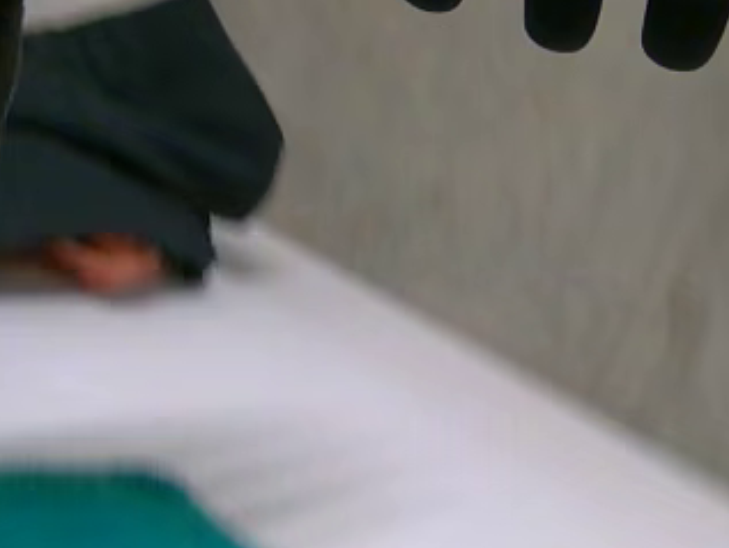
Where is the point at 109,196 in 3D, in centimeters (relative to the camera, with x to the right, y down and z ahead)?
(-15.5, -4.6, 56.7)

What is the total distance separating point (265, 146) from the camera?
67.9cm

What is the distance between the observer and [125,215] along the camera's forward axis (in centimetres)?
56.8

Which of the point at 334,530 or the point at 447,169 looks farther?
the point at 447,169

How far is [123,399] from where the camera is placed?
1.488 feet

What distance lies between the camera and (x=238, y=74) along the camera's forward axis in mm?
667

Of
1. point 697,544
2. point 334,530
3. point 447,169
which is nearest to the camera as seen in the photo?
point 334,530

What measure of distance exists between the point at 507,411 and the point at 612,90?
26.3cm

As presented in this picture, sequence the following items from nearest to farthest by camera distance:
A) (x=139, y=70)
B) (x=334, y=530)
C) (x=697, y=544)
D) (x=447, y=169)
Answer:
(x=334, y=530), (x=697, y=544), (x=139, y=70), (x=447, y=169)

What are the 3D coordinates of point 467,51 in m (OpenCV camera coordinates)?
(0.088, -0.185, 0.784)

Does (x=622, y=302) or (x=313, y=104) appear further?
(x=313, y=104)

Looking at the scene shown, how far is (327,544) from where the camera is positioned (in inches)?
15.31

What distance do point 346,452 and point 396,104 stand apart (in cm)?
42.3

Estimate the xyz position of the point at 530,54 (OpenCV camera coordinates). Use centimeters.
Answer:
(13.4, -17.6, 74.9)

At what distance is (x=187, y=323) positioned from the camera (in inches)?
23.01

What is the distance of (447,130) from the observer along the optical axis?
31.33 inches

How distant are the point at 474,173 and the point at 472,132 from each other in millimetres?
35

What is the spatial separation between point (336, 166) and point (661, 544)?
1.581 feet

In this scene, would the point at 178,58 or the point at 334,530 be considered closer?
the point at 334,530

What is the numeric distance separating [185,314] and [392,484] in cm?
20.3

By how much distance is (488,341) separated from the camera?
30.28 inches

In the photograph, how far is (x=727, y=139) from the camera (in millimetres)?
660

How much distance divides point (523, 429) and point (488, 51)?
0.330 meters
